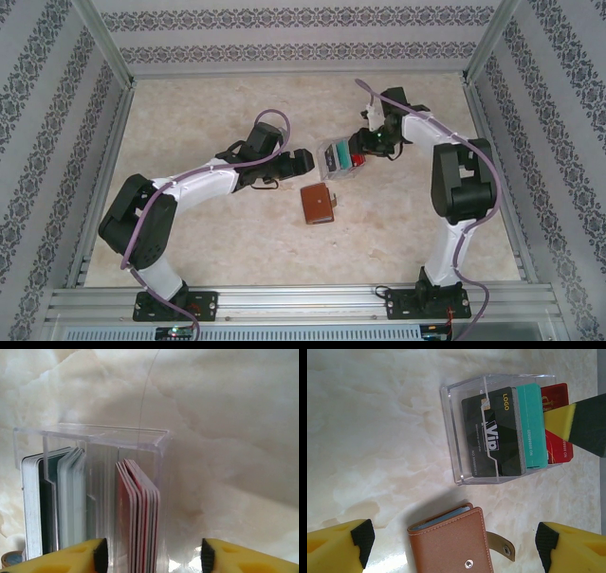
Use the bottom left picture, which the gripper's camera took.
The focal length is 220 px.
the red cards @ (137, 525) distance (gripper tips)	14 mm
